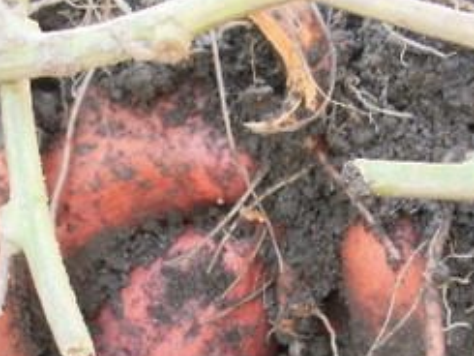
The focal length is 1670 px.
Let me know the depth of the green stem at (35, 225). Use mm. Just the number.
581
